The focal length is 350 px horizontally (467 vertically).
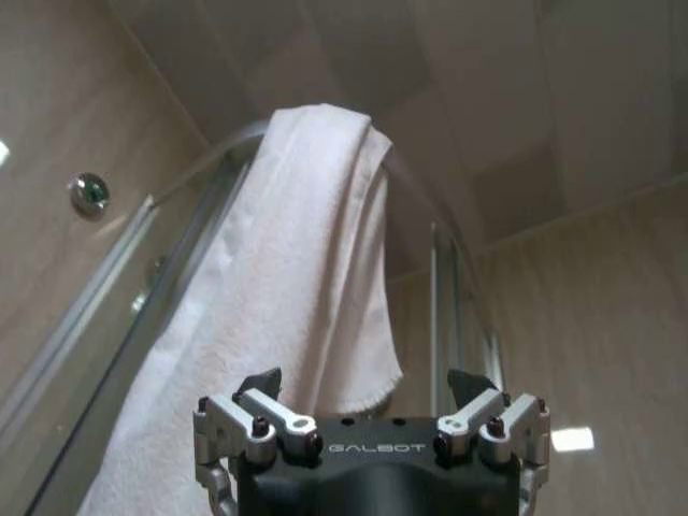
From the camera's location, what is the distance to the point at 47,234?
90.1 centimetres

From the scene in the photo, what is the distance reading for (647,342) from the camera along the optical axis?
95.4 centimetres

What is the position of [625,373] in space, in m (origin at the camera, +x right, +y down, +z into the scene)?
(0.751, 0.233, 0.943)

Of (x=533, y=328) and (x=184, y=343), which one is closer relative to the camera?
(x=184, y=343)

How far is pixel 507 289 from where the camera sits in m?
1.276

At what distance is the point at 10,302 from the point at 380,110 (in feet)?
3.559

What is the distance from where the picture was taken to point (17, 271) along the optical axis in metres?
0.834

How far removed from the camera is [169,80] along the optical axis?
129.7 centimetres

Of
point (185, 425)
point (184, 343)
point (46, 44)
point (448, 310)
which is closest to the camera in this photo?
point (185, 425)

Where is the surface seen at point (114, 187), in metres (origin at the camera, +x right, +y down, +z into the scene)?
(-0.719, -0.166, 1.075)

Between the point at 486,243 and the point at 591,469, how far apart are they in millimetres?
698

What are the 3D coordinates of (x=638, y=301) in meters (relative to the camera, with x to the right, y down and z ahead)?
(0.851, 0.093, 1.022)

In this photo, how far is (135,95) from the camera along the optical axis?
1.208m

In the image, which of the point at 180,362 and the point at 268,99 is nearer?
the point at 180,362

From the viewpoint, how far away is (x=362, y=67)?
1.148 m

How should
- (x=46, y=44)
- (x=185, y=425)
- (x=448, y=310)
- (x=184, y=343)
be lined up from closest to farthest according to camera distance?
1. (x=185, y=425)
2. (x=184, y=343)
3. (x=448, y=310)
4. (x=46, y=44)

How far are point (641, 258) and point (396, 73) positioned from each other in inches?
34.61

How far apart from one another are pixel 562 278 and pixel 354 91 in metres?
0.855

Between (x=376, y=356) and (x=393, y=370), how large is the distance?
0.049 meters

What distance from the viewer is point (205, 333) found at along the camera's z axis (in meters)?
0.459

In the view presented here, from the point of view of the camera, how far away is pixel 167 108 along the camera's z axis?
4.276 feet

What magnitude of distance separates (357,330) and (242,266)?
21.4 cm

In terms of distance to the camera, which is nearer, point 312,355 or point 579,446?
point 312,355
